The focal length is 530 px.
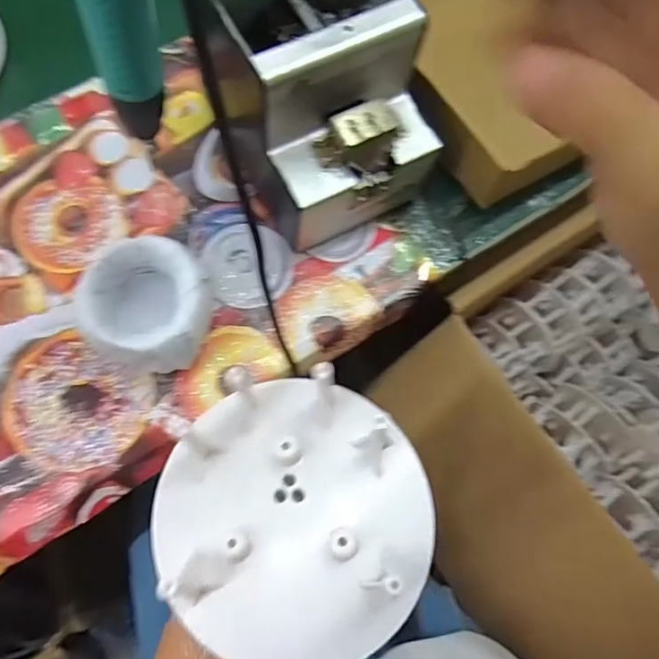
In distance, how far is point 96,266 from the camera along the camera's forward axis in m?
0.363

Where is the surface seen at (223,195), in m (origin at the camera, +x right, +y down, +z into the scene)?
(-0.096, -0.120, 0.465)

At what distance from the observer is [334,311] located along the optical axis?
1.442ft

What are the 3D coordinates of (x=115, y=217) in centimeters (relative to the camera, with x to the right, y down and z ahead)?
(-18.8, -9.8, 44.7)

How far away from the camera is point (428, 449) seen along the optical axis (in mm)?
586

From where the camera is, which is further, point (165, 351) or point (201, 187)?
point (201, 187)

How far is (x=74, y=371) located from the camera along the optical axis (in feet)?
1.323

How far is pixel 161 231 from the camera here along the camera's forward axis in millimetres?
444

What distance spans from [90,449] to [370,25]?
356 mm

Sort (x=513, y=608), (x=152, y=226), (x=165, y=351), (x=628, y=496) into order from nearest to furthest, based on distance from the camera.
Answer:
(x=165, y=351) → (x=152, y=226) → (x=513, y=608) → (x=628, y=496)

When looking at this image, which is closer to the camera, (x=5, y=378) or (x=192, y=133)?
(x=5, y=378)

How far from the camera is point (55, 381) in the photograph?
0.397m

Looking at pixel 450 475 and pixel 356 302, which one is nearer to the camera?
pixel 356 302

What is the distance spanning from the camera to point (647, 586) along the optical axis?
0.447 metres

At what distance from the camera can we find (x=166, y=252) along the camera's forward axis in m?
0.376

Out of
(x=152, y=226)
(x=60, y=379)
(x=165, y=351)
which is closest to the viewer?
(x=165, y=351)

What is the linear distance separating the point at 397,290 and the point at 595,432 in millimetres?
353

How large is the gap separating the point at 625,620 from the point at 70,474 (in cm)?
45.2

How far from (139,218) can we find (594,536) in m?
0.476

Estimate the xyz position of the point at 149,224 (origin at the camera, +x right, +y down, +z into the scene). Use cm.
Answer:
(-15.6, -9.1, 44.6)

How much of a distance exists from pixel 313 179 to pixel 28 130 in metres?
0.292

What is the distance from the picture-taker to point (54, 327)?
0.416 metres

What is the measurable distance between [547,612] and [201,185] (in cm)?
49.1
